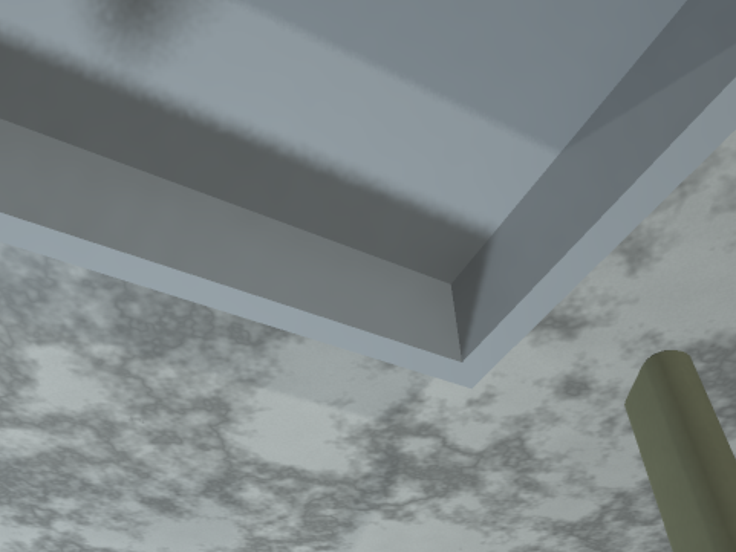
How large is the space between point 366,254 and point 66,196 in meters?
0.06

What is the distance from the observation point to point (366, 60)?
121 millimetres

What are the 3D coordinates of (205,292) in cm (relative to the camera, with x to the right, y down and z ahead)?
(-3.1, 0.3, 12.8)

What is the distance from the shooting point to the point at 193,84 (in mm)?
124

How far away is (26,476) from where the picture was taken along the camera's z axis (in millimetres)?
228

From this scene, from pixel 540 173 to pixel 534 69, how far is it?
0.078 ft

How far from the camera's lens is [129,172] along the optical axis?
0.14 metres

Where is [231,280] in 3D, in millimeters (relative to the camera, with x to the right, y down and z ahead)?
(-26, 1, 128)

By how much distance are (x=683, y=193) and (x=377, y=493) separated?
5.85 inches

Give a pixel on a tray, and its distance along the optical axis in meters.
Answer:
[352,146], 0.134 meters

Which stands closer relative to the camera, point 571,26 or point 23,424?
point 571,26

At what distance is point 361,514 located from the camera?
0.820 ft

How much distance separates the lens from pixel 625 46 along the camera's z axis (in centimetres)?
12.0

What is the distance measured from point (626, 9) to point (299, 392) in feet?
0.43

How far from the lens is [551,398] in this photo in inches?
7.85

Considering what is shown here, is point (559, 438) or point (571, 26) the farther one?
point (559, 438)

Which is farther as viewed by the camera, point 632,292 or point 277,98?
point 632,292

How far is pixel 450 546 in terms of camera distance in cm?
27.0
